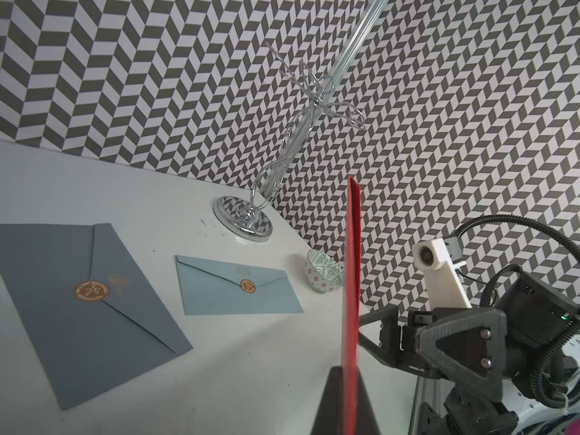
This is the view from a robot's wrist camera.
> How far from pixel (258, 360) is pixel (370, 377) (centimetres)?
24 centimetres
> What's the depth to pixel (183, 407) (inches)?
10 inches
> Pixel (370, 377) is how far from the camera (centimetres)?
44 centimetres
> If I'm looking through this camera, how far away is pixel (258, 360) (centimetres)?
35 centimetres
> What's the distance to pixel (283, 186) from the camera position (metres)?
0.89 metres
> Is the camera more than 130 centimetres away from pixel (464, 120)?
No
